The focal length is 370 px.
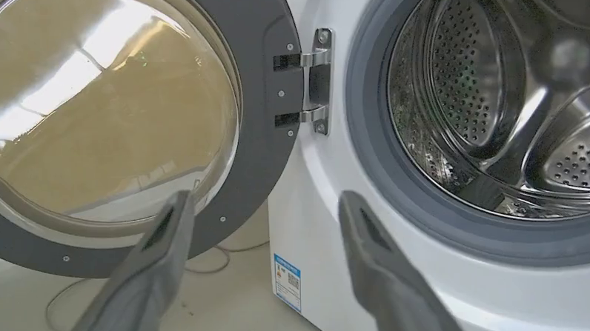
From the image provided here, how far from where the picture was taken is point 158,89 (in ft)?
1.21

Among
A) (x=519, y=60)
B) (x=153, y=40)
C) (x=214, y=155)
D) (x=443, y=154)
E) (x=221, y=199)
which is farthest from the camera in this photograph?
(x=443, y=154)

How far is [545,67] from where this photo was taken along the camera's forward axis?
65.1cm

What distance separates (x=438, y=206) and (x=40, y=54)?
0.47 m

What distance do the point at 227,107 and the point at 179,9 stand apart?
11.0 centimetres

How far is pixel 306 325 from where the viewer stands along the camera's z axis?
0.71 m

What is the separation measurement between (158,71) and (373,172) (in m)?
0.29

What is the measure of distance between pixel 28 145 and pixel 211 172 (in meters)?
0.19

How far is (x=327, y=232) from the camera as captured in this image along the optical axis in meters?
0.56

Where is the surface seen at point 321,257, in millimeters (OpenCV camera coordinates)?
(43, 151, 595)

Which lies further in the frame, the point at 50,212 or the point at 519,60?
the point at 519,60

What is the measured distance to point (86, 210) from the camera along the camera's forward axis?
38.1 centimetres

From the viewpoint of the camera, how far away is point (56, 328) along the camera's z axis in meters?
0.68

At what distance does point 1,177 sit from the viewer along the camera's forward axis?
339 mm

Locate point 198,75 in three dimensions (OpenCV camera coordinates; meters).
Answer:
(-0.100, -0.093, 0.373)

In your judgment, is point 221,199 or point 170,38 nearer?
point 170,38

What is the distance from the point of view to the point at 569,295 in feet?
1.22

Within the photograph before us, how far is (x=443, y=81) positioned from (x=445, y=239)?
44.1 cm

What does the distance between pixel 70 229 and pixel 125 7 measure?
235 millimetres

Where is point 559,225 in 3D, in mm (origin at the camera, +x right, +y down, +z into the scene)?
(263, 60, 378)

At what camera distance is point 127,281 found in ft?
0.25

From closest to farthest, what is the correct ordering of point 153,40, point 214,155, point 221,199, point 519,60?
1. point 153,40
2. point 214,155
3. point 221,199
4. point 519,60

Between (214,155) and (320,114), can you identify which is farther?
(320,114)
